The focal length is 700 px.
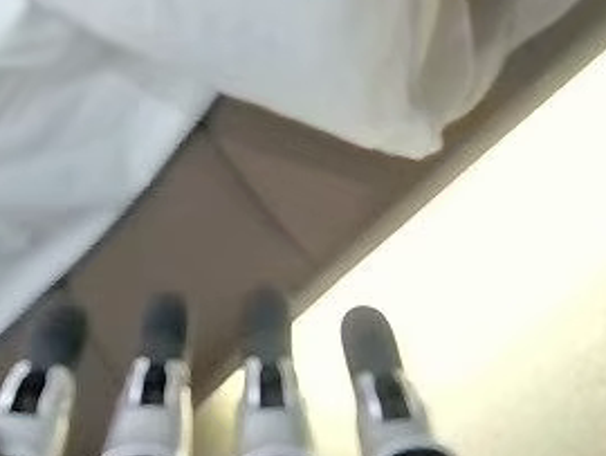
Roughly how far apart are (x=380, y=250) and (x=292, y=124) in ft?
0.350

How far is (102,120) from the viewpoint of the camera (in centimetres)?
49.8

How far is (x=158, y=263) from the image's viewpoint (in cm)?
54.3

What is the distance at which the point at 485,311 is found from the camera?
58.8 centimetres

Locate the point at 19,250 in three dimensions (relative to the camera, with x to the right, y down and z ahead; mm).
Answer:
(-232, 18, 551)

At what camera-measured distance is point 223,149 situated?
0.518 meters

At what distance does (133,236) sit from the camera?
0.553 m

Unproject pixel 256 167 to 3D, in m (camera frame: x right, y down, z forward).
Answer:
(-0.035, -0.045, 0.508)

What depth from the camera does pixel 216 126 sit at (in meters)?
0.520

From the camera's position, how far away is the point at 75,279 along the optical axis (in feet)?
1.892

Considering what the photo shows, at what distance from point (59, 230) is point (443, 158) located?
0.302m

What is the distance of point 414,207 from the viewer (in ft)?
1.546

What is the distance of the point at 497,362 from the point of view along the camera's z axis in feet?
1.909

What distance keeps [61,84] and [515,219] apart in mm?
364

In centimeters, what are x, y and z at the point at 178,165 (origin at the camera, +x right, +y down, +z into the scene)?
(-9.8, -4.9, 53.4)
